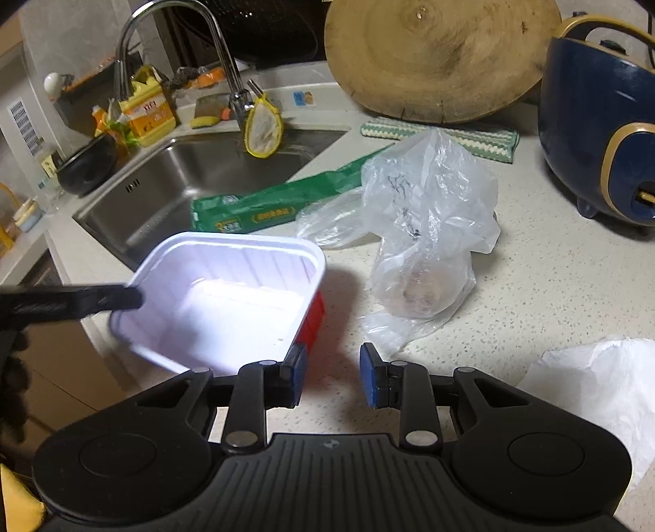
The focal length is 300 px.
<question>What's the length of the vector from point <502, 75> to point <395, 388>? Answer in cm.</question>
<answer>About 41.7 cm.</answer>
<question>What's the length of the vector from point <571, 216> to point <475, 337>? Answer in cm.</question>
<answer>About 20.1 cm.</answer>
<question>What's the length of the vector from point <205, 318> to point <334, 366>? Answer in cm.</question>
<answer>About 11.2 cm.</answer>
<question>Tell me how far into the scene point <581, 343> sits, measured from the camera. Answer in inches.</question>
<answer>About 6.6 in.</answer>
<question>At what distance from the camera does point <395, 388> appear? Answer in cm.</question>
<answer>About 9.4 cm.</answer>
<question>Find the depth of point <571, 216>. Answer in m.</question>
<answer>About 0.253 m.</answer>
